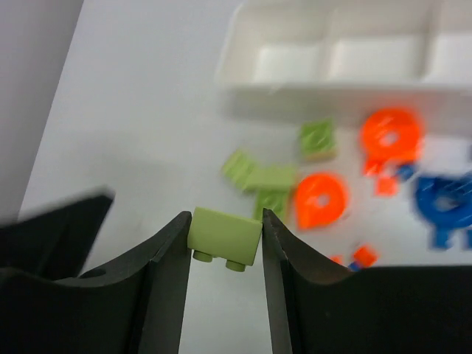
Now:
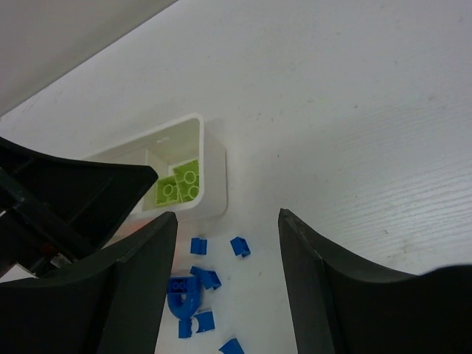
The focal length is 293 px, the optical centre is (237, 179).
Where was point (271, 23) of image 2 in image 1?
out of view
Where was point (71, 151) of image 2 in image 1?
[237, 2]
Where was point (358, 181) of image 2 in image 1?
out of view
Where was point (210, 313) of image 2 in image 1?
out of view
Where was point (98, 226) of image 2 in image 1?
moved
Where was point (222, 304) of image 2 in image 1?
out of view
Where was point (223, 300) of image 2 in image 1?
out of view
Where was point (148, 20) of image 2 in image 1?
out of view
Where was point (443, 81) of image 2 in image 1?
out of view
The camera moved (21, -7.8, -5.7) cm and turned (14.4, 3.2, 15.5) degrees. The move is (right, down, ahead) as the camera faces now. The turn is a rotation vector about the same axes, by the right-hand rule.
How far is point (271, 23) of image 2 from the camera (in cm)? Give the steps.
Same point in image 1: out of view, so can't triangulate
Depth ≈ 36.8 cm
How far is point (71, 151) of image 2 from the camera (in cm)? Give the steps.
Same point in image 1: (237, 2)
Lens distortion: small
With the camera's turn undone = (237, 2) rotated by (-14.4, -3.2, -15.5) degrees = (188, 97)
Shift in x = 188 - 71 = 117 px
Pixels from centre = 188 - 237 = -49 px
Depth = (focal length · move right - pixels from centre · move ahead) / shift = (293 · 21 - (-49) · (-5.7)) / 117 = (6153 - 279.3) / 117 = 5873.7 / 117 = 50.2 cm
